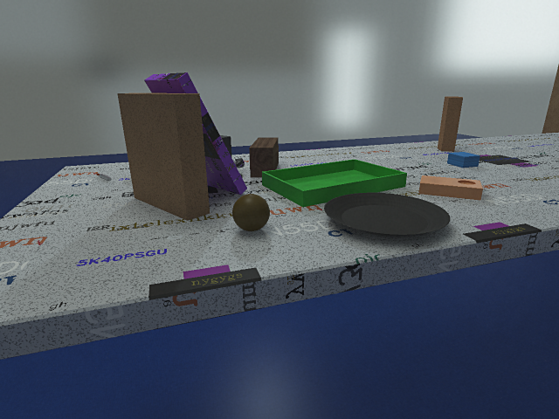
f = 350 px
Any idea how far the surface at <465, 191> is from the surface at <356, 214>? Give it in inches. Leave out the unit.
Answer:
6.7
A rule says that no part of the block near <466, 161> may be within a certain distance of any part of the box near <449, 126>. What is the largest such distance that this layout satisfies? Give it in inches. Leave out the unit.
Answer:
4.5
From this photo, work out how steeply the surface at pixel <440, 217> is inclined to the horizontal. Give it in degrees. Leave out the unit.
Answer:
28
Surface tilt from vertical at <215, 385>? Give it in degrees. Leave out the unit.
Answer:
90
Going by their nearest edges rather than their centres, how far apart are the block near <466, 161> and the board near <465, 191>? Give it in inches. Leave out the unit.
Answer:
6.0
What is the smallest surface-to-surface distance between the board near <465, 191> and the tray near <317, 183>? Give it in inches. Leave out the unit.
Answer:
0.8
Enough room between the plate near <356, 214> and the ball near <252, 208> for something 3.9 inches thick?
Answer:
No.
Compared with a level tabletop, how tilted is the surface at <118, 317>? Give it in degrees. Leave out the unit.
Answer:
90
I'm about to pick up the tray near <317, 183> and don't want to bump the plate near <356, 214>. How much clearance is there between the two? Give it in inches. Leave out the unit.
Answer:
0.7
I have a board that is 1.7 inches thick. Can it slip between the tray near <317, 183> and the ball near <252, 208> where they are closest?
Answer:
Yes.
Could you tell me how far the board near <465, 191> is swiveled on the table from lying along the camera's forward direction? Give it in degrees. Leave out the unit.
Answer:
66
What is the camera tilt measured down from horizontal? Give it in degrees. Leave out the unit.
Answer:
20
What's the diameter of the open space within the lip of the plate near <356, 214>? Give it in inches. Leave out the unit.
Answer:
5.2
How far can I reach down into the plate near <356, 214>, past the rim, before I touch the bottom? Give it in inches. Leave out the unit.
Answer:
0.4
